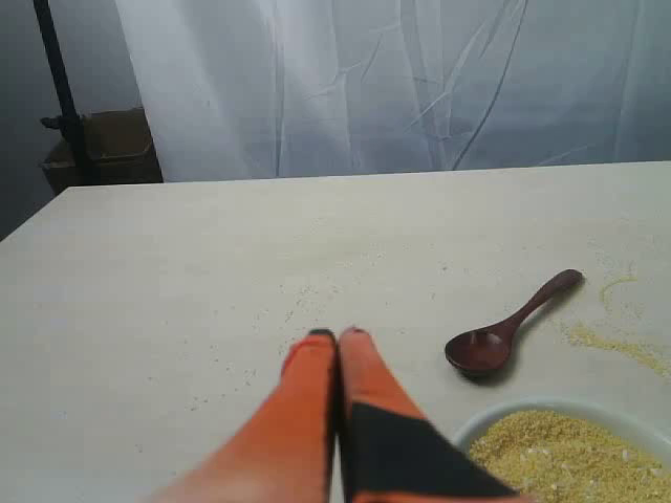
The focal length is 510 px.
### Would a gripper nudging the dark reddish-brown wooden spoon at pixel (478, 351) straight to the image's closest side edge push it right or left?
Right

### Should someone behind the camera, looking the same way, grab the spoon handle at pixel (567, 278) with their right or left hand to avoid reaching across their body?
Right

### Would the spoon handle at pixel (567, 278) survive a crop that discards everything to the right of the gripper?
No

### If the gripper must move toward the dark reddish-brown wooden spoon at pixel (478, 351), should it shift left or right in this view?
Right

